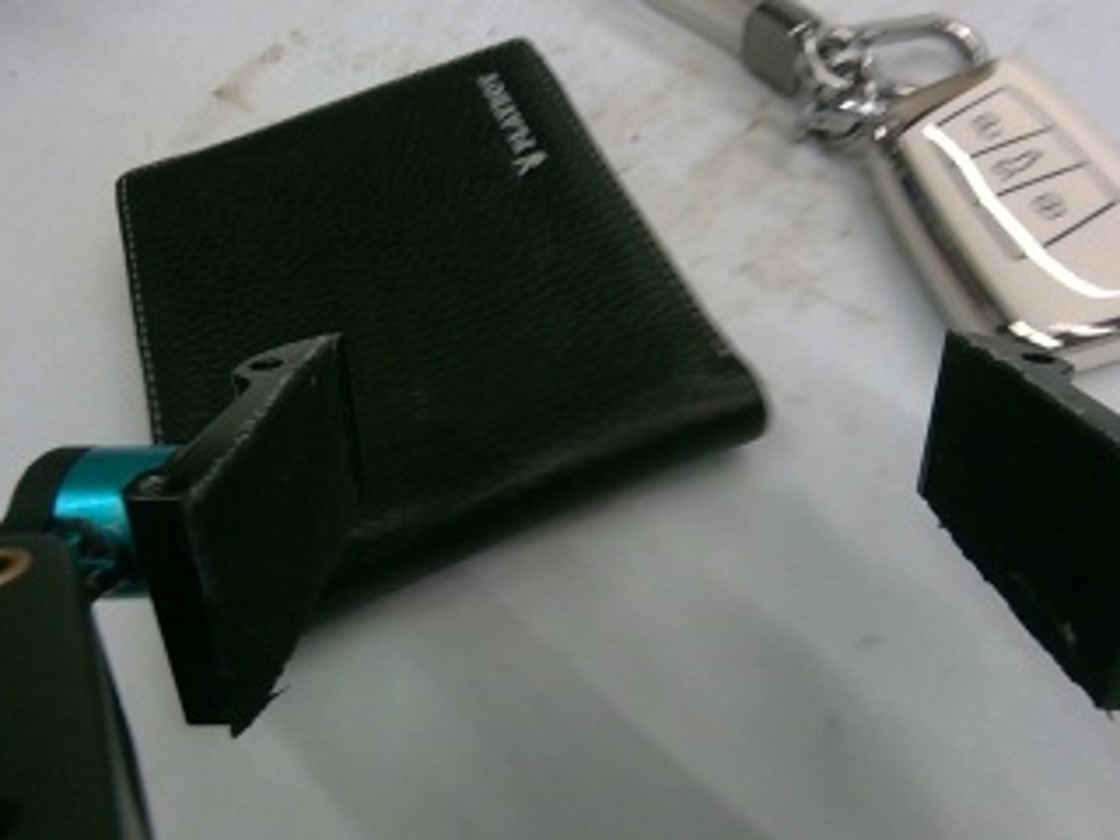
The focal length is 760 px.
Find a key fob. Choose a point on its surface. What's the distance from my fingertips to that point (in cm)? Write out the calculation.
Where the fingertips would meet: pixel (640, 463), depth ≈ 11.2 cm
Key fob: pixel (1062, 257), depth ≈ 12.8 cm
Ahead = object depth − fingertip depth = 12.8 − 11.2 = 1.6 cm
Right of the fingertips ≈ 7.3 cm
Down from the fingertips ≈ -3.4 cm
Total distance = √(ahead² + right² + down²) = √(1.6² + 7.3² + (-3.4)²) = 8.2 cm
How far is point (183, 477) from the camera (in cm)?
6.9
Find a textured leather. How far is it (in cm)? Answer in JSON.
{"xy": [362, 222], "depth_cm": 14.6}
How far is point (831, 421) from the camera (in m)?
0.132
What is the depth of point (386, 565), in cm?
12.0
